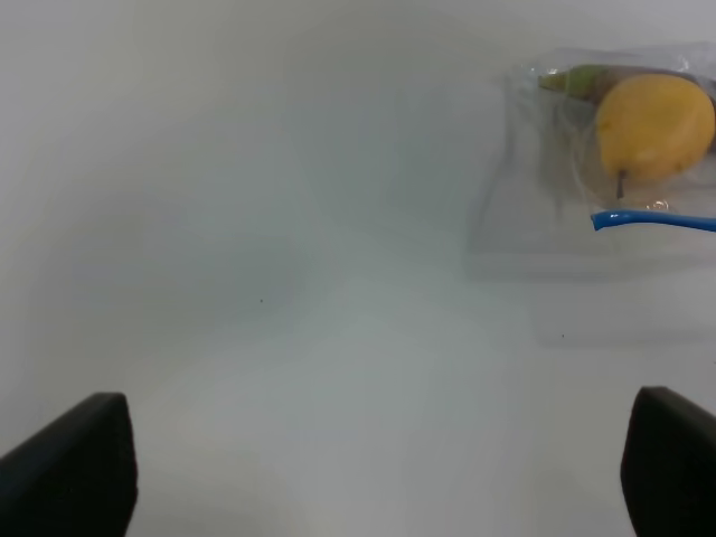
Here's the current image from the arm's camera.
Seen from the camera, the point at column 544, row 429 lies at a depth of 15.0 inches.
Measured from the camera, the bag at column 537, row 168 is 19.9 inches away.
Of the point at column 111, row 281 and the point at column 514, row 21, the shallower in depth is the point at column 111, row 281.
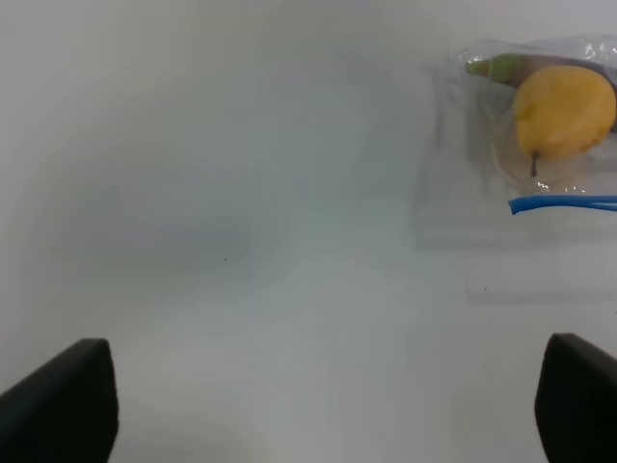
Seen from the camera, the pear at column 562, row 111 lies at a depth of 17.9 inches.
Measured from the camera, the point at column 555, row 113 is 18.0 inches away.
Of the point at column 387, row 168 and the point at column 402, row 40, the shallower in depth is the point at column 387, row 168.
